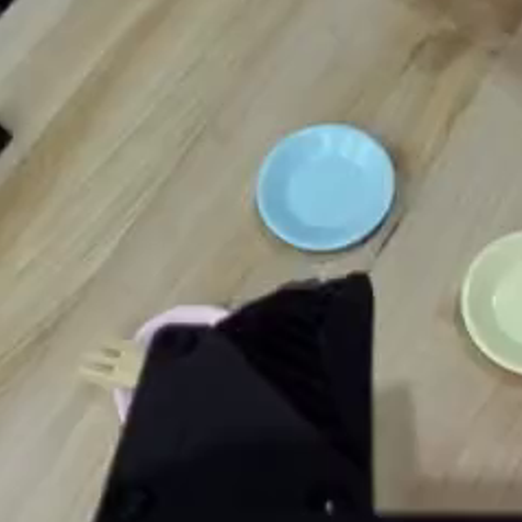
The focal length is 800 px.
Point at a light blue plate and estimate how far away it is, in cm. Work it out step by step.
Pixel: (325, 189)
Endpoints: (257, 188), (393, 188)
Size in pixels = 393 - 257 = 136 px
Real size ≈ 7.8 cm
Distance from the camera = focal length * real size / size in pixels = 800 * 7.8 / 136 = 45.9 cm
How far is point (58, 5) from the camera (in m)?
0.541
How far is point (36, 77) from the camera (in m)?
0.519
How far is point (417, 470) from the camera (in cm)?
39.6
